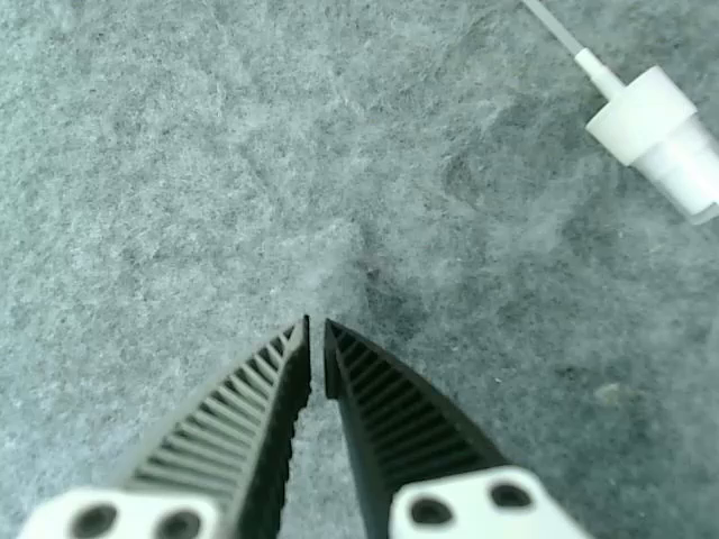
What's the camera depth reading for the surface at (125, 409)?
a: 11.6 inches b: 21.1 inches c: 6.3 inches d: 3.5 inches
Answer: c
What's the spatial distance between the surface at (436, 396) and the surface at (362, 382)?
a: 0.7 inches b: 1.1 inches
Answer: a
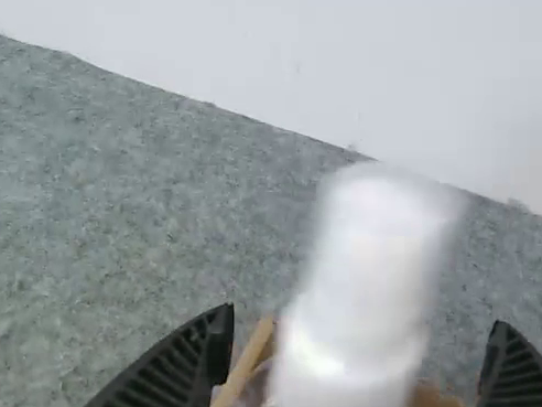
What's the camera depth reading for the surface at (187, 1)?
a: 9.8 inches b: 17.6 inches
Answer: b
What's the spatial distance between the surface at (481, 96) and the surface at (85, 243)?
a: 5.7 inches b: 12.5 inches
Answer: b
